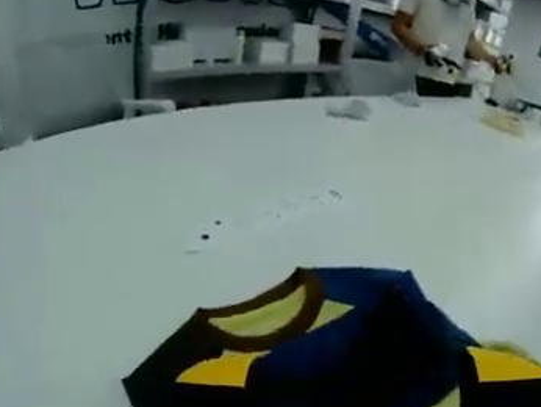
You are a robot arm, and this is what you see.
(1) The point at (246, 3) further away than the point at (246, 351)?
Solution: yes
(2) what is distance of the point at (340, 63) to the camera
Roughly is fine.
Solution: 2.4 metres
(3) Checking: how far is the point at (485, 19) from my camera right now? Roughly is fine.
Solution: 3.2 metres
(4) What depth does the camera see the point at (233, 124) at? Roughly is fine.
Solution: 0.8 metres
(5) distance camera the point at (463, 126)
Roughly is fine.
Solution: 1.0 metres
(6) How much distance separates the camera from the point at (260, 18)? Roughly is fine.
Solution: 2.5 metres
